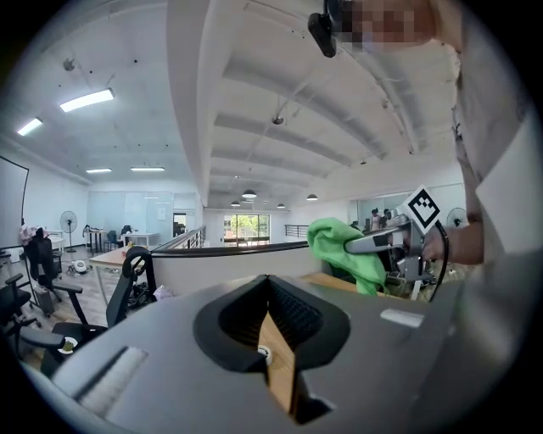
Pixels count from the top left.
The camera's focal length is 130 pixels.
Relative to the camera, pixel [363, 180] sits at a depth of 195 inches.
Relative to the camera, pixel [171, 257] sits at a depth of 24 inches.
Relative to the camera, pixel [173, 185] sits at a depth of 183 inches.
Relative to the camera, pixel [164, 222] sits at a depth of 172 inches.
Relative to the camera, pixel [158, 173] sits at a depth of 171 inches.
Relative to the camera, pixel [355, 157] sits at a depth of 184 inches.
